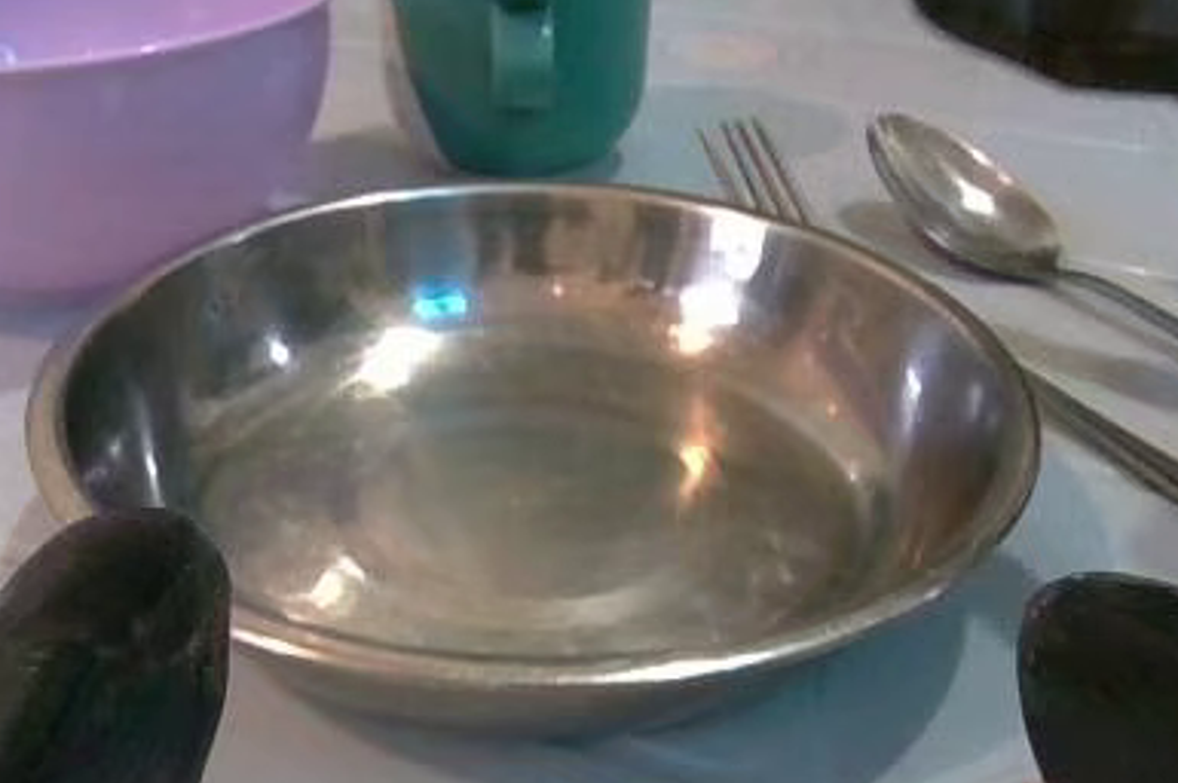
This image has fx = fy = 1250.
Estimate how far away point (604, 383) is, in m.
0.247
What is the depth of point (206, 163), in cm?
25.8
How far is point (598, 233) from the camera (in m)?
0.261
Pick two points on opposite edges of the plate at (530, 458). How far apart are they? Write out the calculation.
Real size ≈ 14.7 cm
Edge pixels: (29, 458), (1038, 458)
Size in the image = 1038 - 29 = 1009 px
